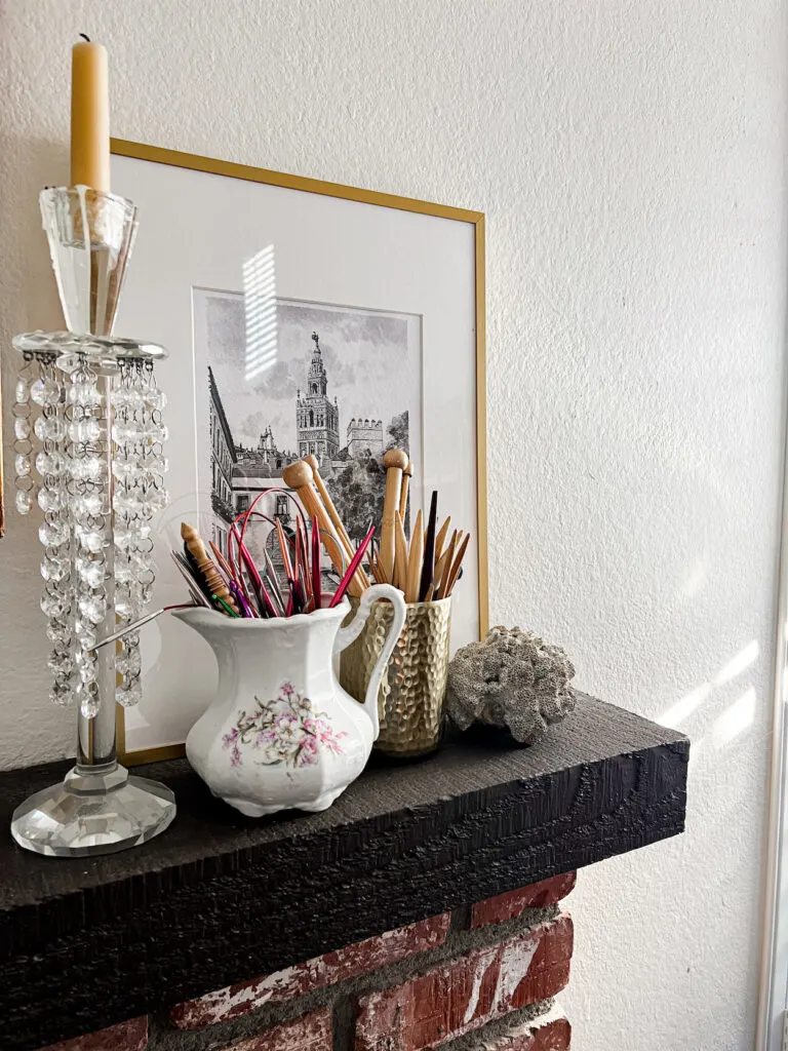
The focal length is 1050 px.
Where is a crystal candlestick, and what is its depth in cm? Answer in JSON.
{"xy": [90, 518], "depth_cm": 55.4}
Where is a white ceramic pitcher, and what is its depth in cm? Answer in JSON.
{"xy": [286, 706], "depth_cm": 58.3}
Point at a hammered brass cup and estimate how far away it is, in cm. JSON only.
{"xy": [404, 674], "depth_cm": 66.4}
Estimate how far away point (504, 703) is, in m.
0.682
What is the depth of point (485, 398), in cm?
80.1
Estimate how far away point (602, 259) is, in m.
0.874
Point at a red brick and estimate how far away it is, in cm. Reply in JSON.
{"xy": [312, 973], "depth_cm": 67.1}
